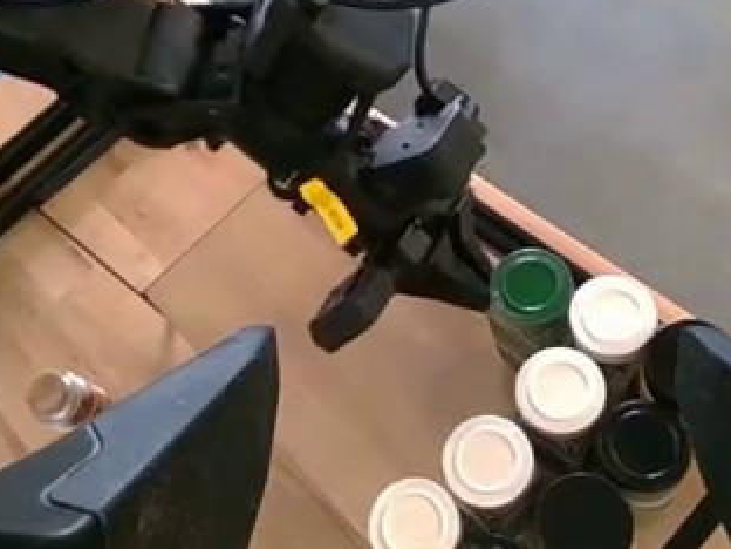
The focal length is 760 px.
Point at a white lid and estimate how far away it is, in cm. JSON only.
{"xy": [561, 378], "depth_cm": 38.2}
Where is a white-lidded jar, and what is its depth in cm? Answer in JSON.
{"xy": [612, 308], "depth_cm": 39.5}
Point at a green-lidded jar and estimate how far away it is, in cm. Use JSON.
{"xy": [528, 282], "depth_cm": 41.2}
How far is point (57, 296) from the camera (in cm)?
66.9
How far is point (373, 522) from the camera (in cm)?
36.7
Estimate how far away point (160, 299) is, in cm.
59.0
